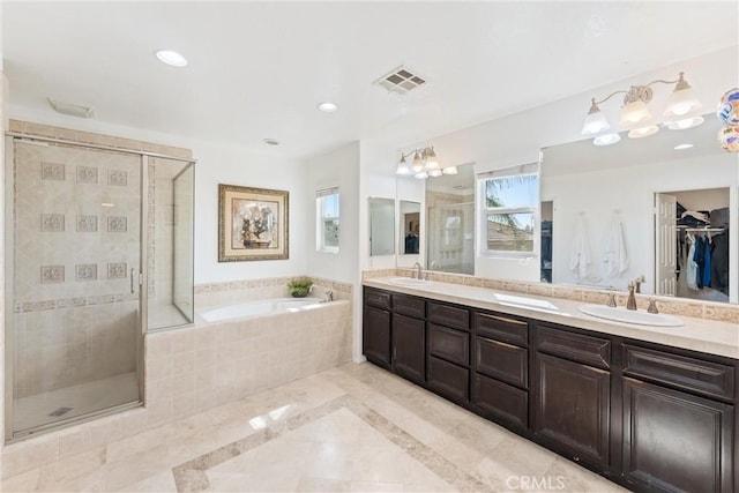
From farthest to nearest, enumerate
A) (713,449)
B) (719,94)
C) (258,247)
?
1. (258,247)
2. (719,94)
3. (713,449)

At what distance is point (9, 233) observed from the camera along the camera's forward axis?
7.13ft

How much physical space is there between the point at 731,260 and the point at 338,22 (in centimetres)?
258

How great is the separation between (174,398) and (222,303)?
1428mm

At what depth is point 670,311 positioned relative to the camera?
201 cm

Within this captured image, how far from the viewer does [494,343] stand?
92.6 inches

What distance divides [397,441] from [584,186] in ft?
7.65

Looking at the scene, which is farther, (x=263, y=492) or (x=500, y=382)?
(x=500, y=382)

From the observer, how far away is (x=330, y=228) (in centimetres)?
411

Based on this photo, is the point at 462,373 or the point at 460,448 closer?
the point at 460,448

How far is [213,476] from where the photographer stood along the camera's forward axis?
1.87 m

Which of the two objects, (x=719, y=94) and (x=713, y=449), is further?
(x=719, y=94)

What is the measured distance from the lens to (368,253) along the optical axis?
12.1 feet

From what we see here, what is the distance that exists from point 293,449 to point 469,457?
1159 mm

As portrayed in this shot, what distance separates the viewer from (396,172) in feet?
12.8

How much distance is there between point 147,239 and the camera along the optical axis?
288cm

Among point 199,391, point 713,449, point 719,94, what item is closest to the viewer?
point 713,449

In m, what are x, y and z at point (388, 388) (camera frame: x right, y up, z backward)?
(0.18, -1.34, -2.99)

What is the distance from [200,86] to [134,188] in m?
1.33

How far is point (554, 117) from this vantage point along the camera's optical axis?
2.55 metres

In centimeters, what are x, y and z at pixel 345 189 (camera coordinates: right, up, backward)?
(-28, 68, -378)

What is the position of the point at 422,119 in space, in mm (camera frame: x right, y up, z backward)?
(498, 1203, -2988)

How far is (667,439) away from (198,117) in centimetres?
401
